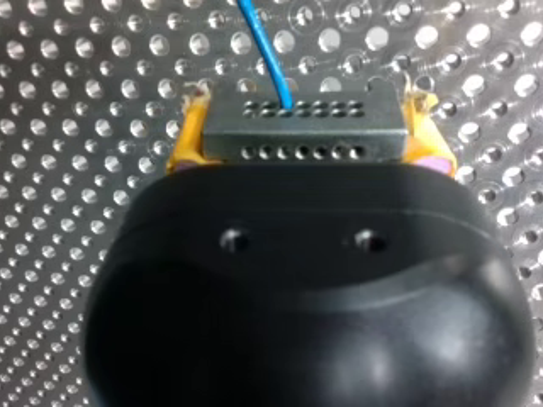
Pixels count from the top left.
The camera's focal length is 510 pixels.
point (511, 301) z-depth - 7.5 centimeters
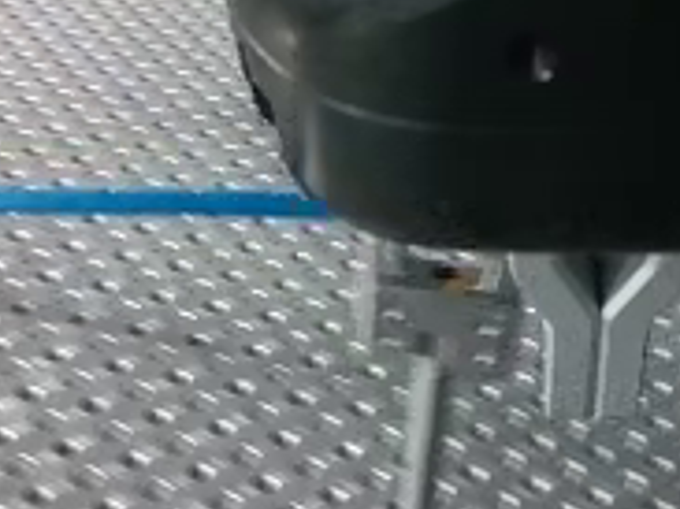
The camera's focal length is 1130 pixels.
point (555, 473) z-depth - 35.1 centimeters
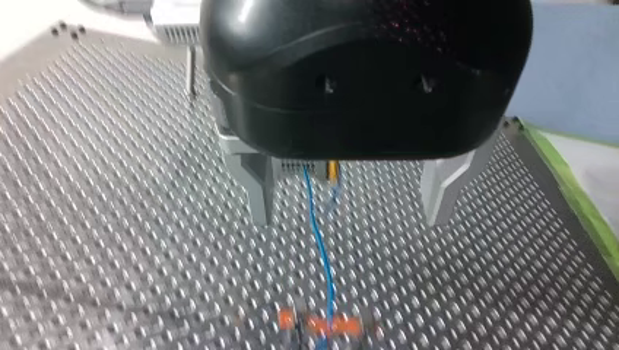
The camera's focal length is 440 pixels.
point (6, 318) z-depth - 32.7 centimeters
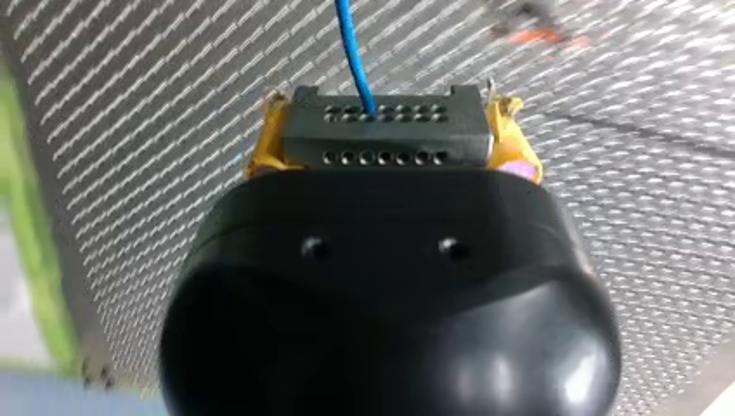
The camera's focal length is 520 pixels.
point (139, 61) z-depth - 43.0 centimeters
